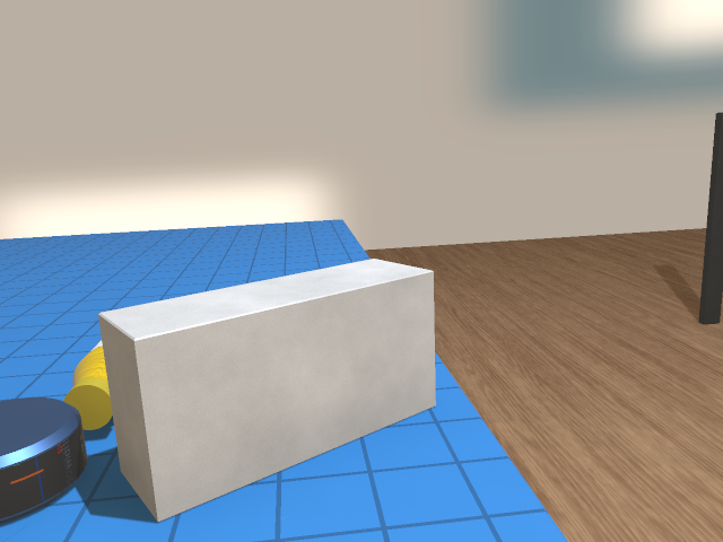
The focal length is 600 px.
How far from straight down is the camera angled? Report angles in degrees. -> 78
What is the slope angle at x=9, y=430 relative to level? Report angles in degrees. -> 0
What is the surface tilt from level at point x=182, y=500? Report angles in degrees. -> 90
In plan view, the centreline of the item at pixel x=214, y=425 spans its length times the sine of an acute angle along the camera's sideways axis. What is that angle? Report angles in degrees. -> 53
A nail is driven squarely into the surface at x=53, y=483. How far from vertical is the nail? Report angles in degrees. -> 90
